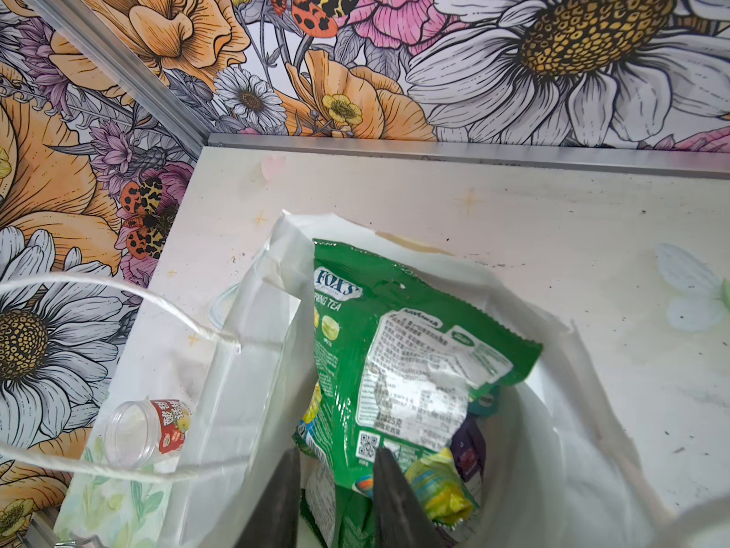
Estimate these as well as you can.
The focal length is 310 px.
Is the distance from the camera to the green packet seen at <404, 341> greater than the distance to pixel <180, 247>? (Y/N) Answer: N
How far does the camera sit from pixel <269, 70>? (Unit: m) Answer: Somewhere near 0.441 metres.
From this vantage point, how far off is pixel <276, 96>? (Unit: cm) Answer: It's about 48.4 centimetres away.
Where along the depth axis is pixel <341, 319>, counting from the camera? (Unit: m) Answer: I'd estimate 0.167 metres.
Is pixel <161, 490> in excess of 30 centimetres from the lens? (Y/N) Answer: Y
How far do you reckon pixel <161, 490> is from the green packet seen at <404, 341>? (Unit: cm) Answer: Close to 50.0 centimetres.
